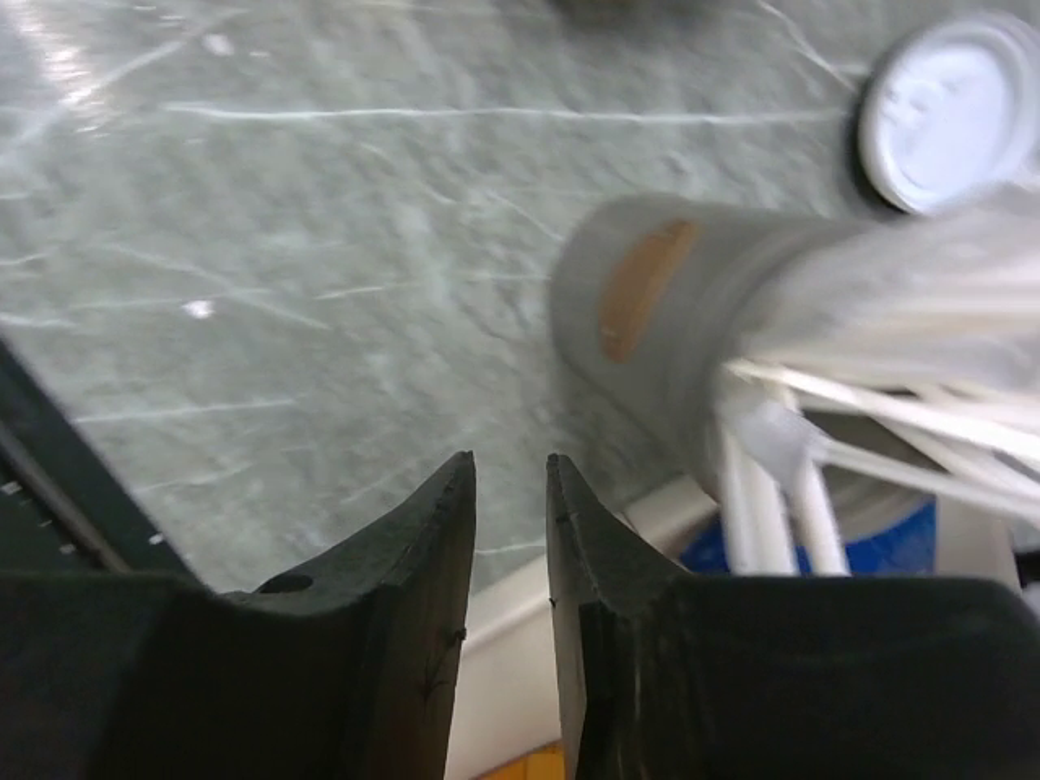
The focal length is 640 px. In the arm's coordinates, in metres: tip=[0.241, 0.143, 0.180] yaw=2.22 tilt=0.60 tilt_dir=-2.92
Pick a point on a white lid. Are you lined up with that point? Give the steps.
White lid: at (951, 106)
Going straight down, the gripper lands at: (427, 310)
Error right in the image: about 0.263 m
Error up in the image: about 0.095 m
Image right, in the arm's axes = (cos(yaw), sin(yaw)) = (cos(2.22), sin(2.22)) = (-0.605, 0.797)
Image up, in the arm's axes = (-sin(yaw), cos(yaw)) = (-0.797, -0.605)
Move = error right * image right + error up * image up = 0.263 * (-0.605, 0.797) + 0.095 * (-0.797, -0.605) = (-0.235, 0.152) m
Goal = tip + move = (0.241, 0.143) + (-0.235, 0.152) = (0.006, 0.295) m
Distance to move = sqrt((-0.235)^2 + 0.152^2) = 0.280 m
Lined up (within 0.02 m)? 0.280 >= 0.02, so no
